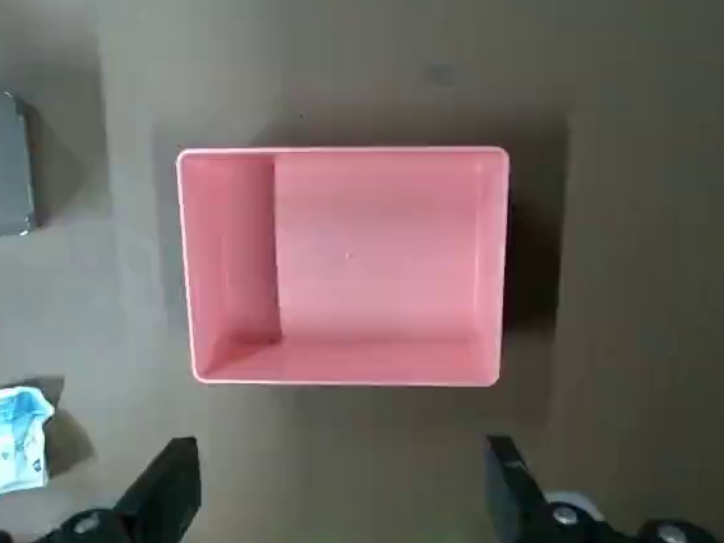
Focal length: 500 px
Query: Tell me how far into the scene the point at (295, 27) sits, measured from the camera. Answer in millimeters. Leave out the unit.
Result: 546
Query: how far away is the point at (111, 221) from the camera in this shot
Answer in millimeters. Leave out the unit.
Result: 602
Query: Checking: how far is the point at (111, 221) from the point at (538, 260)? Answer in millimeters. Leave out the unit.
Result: 513
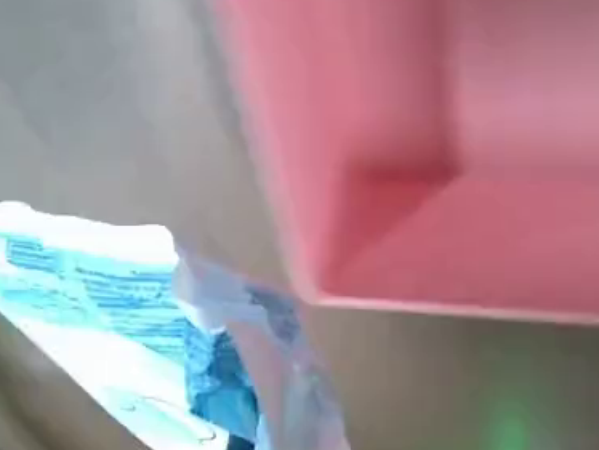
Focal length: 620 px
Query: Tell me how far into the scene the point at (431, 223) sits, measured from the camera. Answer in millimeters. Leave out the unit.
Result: 344
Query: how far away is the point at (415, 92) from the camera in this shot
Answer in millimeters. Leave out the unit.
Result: 338
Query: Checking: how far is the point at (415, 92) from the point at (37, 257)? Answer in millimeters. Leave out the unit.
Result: 240
